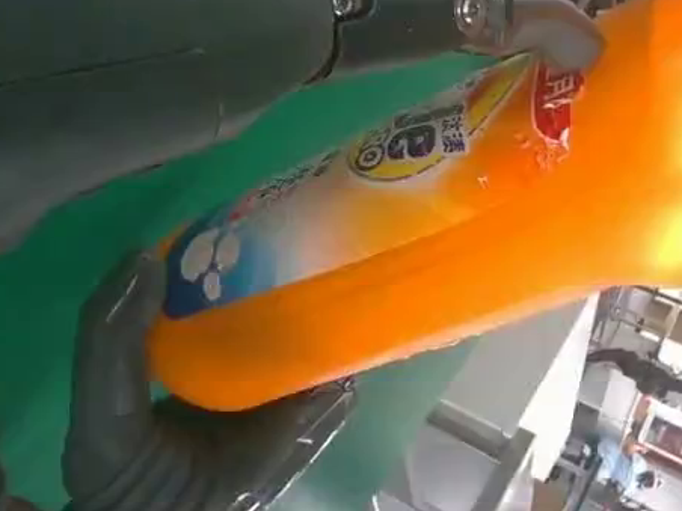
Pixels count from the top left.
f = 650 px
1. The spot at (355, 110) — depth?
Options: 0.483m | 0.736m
0.483m
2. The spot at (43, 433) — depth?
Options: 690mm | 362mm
362mm
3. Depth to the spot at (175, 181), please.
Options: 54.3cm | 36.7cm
36.7cm
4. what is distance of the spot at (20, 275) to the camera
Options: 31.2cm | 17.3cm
31.2cm
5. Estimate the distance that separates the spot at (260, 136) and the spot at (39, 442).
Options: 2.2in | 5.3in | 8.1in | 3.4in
8.1in
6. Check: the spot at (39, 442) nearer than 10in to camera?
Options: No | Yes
No
